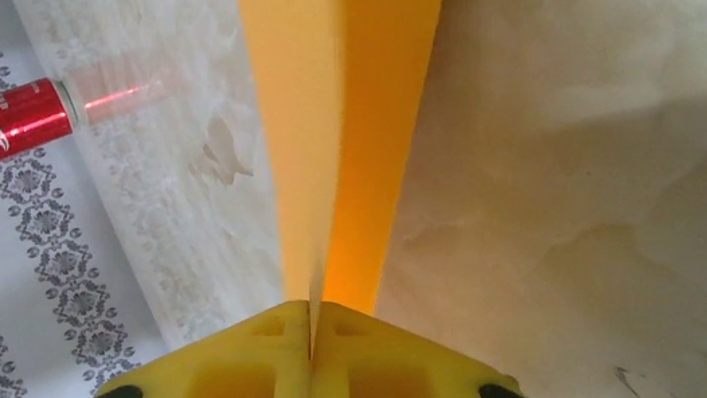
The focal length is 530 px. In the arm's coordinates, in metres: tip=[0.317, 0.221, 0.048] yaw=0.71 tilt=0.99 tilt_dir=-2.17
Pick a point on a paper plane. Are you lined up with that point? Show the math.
Paper plane: pixel (344, 110)
Where the gripper would land if it went straight down: (456, 234)
Error right in the picture ≈ -0.024 m
Error up in the picture ≈ 0.022 m
Picture right, in the arm's axes = (cos(yaw), sin(yaw)) = (cos(0.71), sin(0.71)) = (0.758, 0.652)
Picture up, in the arm's axes = (-sin(yaw), cos(yaw)) = (-0.652, 0.758)
Move = error right * picture right + error up * picture up = -0.024 * (0.758, 0.652) + 0.022 * (-0.652, 0.758) = (-0.033, 0.001) m
New position = tip + move = (0.317, 0.221) + (-0.033, 0.001) = (0.284, 0.222) m
Distance to move = sqrt((-0.033)^2 + 0.001^2) = 0.033 m
Lined up (within 0.02 m)? 0.033 >= 0.02, so no
